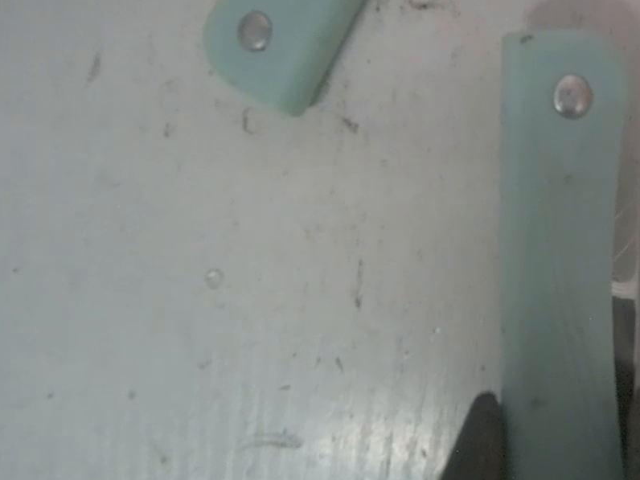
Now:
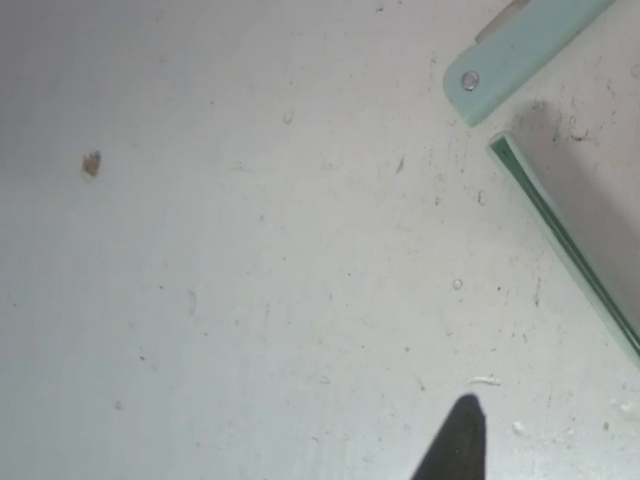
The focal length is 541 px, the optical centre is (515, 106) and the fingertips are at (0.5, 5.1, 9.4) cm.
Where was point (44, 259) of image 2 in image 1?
out of view
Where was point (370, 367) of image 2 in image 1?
[68, 430]
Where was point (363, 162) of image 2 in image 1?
[26, 63]
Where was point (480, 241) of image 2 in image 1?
[251, 199]
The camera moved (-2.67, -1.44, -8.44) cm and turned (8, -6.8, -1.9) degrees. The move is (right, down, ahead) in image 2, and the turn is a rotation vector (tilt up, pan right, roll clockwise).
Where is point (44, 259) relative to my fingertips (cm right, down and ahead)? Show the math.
In image 1: out of view, so can't triangulate
Depth ≈ 22.5 cm
Right of the camera ≈ -19.7 cm
Down from the camera ≈ 5.9 cm
Offset = (right, down, depth) − fingertips = (-19.7, 5.9, 22.5) − (0.5, 5.1, 9.4) = (-20.2, 0.8, 13.1) cm
Is that point where the fingertips would close? no
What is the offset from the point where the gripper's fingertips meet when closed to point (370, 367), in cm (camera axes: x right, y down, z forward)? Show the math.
In image 1: (68, 430)
Lens distortion: small
Without the rotation = (68, 430) rotated by (-8, 6.8, 1.9) degrees = (121, 492)
Parallax in x = 121 − 370 = -249 px
Pixels from centre = 121 − 515 = -394 px
Depth = (focal length × move right − pixels from centre × move ahead) ÷ parallax = (541 × (-2.67) − (-394) × (-8.44)) ÷ (-249) = (-1444.47 − 3325.36) ÷ (-249) = -4769.83 ÷ (-249) = 19.2 cm
Right of the camera ≈ -5.2 cm
Down from the camera ≈ 8.7 cm
Offset = (right, down, depth) − fingertips = (-5.2, 8.7, 19.2) − (0.5, 5.1, 9.4) = (-5.7, 3.6, 9.8) cm
Is that point where the fingertips would close? no
